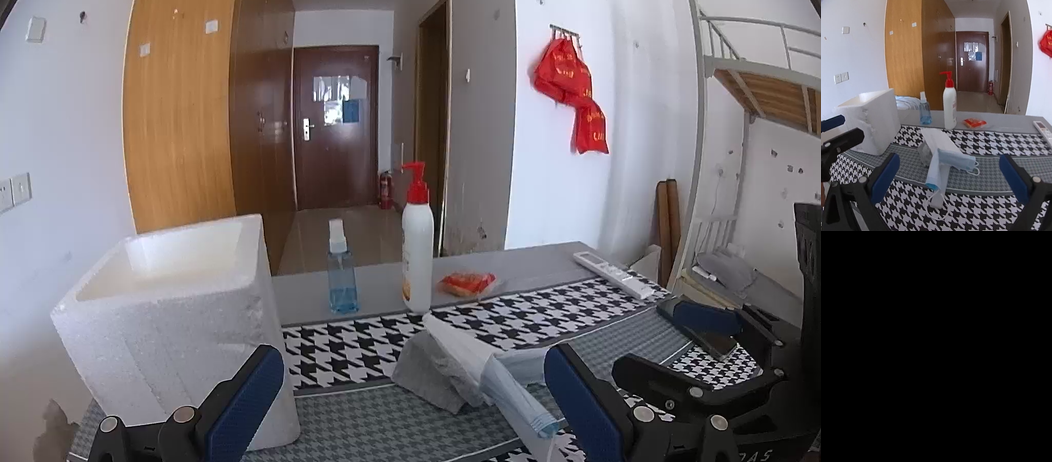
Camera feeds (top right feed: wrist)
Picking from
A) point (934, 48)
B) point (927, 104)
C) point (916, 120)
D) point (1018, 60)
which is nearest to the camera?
point (927, 104)

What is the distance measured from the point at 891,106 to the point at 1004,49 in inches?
106.92

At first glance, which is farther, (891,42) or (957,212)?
(891,42)

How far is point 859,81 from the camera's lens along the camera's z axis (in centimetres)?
113.6

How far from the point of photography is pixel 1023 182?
5.5 centimetres

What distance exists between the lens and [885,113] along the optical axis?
0.350 m

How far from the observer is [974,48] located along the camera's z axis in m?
3.154

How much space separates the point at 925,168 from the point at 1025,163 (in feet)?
0.855

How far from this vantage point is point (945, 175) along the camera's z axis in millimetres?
238

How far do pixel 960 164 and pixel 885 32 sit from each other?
1.865 m

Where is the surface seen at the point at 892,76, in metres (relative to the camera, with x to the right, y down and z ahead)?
(-0.635, -0.552, 1.571)

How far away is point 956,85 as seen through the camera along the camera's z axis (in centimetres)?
377.6

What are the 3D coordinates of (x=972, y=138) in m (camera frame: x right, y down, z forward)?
(0.114, 0.073, 0.365)

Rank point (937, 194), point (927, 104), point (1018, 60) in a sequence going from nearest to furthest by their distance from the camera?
point (937, 194) → point (927, 104) → point (1018, 60)

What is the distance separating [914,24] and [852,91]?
1.085m

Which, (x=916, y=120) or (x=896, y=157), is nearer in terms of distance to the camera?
(x=896, y=157)

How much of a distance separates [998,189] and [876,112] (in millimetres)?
354

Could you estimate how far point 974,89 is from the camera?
370.1 centimetres

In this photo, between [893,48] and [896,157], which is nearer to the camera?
[896,157]

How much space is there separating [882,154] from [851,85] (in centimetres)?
113.5

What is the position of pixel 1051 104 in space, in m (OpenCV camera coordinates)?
(1.366, -0.150, 0.930)

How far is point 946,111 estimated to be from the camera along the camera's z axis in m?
0.397

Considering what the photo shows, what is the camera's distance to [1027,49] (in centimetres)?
92.3
